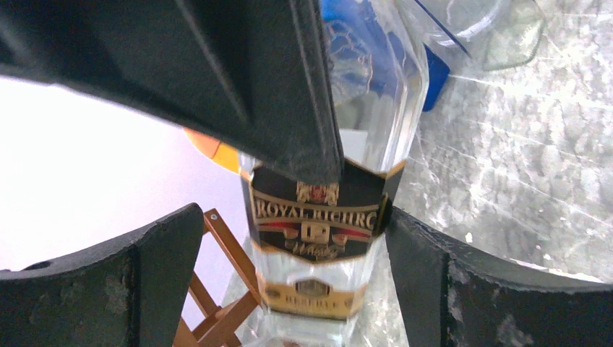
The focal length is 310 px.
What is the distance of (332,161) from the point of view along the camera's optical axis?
0.10 m

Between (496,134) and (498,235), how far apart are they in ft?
0.32

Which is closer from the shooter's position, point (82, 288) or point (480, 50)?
point (82, 288)

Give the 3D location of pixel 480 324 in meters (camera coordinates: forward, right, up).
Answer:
(0.071, 0.040, -0.034)

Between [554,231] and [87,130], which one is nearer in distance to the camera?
[554,231]

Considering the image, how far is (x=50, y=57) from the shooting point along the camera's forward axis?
68mm

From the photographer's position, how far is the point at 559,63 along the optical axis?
268 mm

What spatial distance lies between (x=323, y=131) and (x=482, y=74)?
1.032ft

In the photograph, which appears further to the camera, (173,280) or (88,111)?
(88,111)

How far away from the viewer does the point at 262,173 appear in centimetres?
12.4

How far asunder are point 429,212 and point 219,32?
0.30 metres

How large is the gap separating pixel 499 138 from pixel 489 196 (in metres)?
0.06

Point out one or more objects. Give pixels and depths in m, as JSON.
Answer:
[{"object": "black-and-gold label", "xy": [318, 217], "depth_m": 0.131}]

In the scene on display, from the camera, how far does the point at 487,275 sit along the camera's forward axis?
0.07m

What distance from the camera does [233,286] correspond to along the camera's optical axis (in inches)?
24.25

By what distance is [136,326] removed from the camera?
3.51 inches

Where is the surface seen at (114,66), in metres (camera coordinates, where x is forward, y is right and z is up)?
(0.074, -0.046, 0.026)

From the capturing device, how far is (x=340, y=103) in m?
0.12
